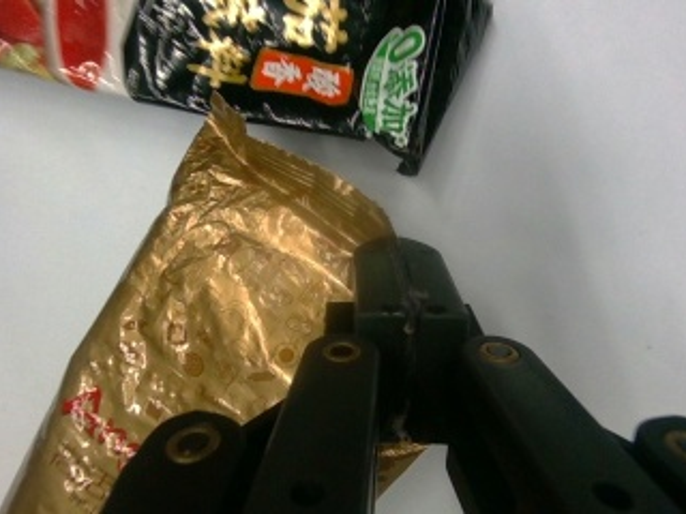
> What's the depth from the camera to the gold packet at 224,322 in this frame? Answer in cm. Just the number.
10.5
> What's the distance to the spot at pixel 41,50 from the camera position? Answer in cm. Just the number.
14.8
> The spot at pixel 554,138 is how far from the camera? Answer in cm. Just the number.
17.1
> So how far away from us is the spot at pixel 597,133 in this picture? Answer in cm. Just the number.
17.1
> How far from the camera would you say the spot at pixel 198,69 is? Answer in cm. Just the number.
14.9
